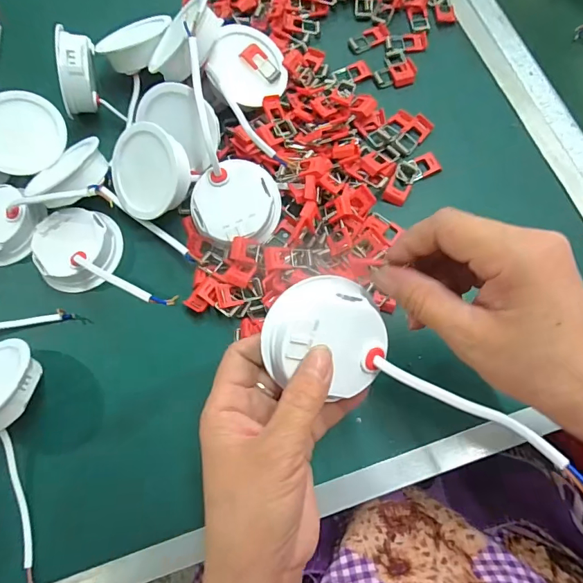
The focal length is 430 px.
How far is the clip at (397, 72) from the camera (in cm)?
38.8
